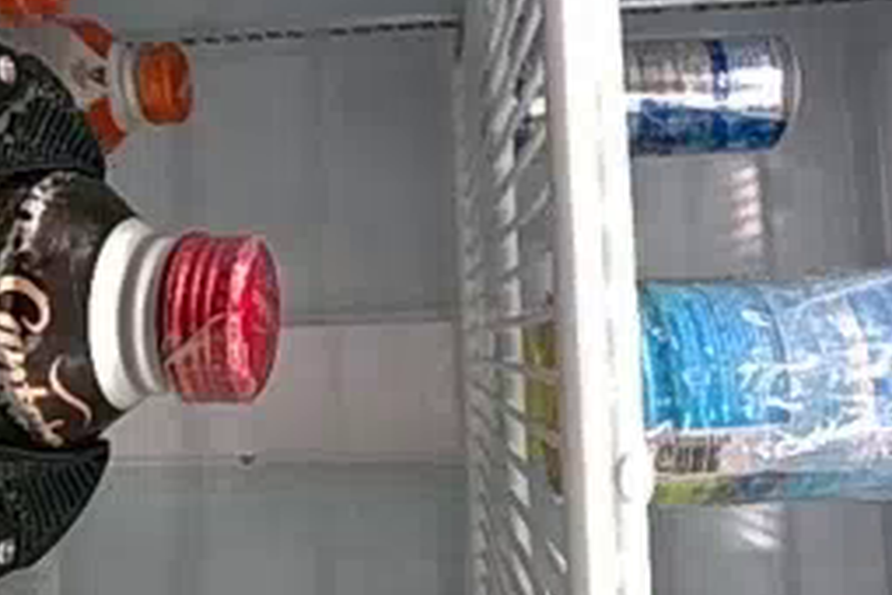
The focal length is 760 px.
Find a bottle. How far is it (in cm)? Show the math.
Location: (127, 82)
Opposite edges: (84, 19), (160, 123)
Apparent span = sqrt((160 - 84)^2 + (123 - 19)^2) = 129 px
True span: about 6.0 cm
Depth = focal length * true span / apparent span = 760 * 6.0 / 129 = 35.3 cm
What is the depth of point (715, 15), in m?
0.47
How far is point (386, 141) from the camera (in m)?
0.50
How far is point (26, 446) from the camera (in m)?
0.15
